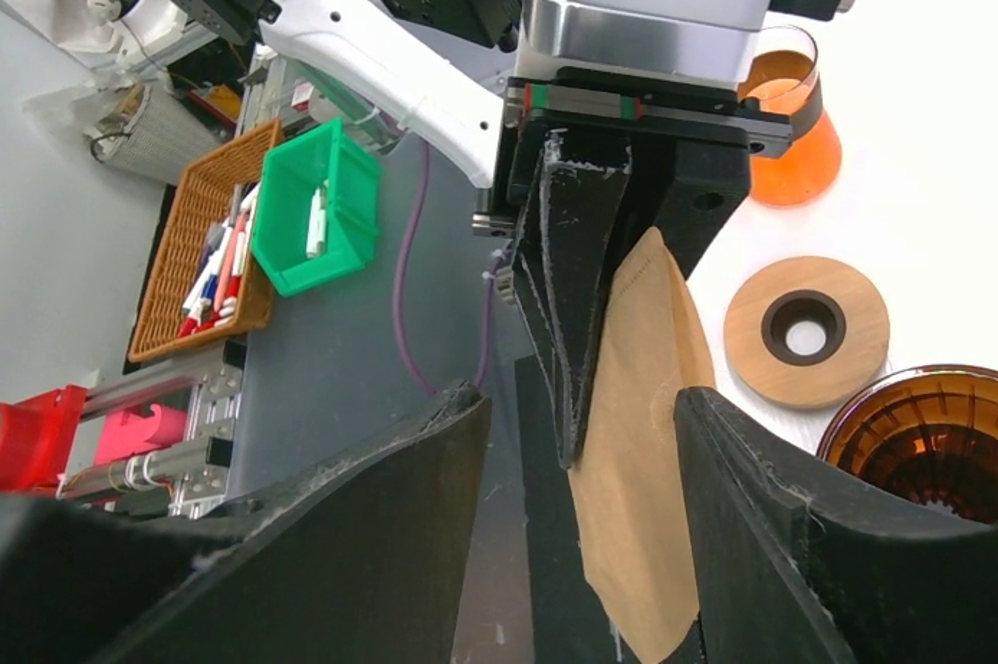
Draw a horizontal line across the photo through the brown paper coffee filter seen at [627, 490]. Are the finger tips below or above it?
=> above
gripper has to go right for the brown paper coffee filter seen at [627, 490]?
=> yes
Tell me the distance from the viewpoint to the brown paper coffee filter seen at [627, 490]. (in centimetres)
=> roughly 18.5 centimetres
